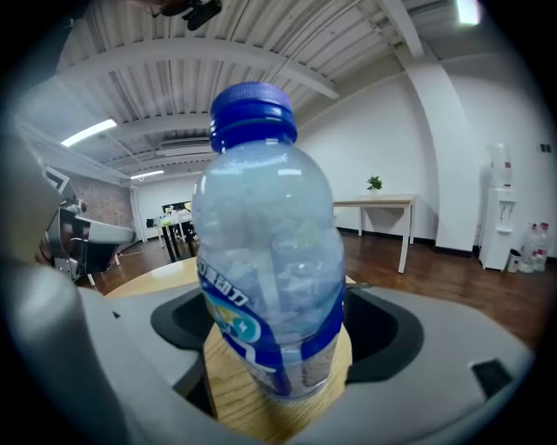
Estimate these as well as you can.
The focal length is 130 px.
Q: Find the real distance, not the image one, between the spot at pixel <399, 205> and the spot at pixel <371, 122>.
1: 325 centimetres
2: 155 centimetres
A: 2
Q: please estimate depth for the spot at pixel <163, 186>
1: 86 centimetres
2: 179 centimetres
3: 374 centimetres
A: 3
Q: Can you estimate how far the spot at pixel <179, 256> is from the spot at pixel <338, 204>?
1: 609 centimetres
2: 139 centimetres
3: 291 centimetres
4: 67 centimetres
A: 3
